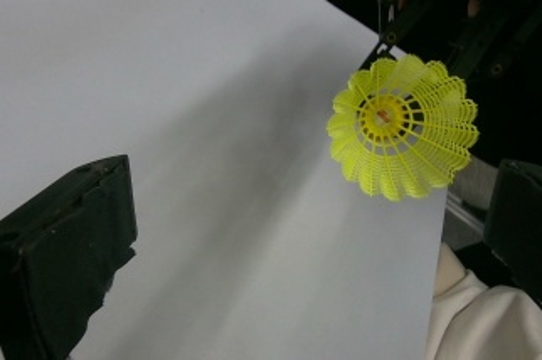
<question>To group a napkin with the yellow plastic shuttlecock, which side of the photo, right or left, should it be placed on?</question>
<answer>right</answer>
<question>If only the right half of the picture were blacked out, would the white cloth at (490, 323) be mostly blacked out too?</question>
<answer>yes</answer>
